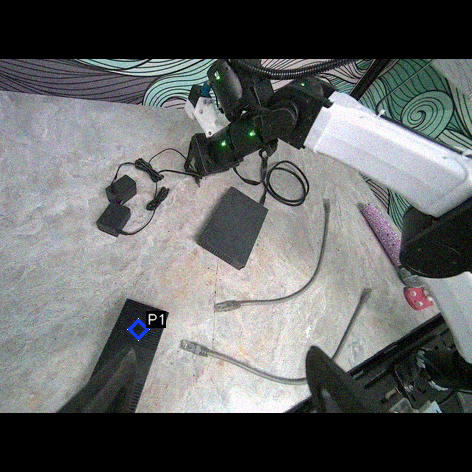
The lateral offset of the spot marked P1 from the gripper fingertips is 115mm to the left.
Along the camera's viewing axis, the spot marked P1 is 284mm out.
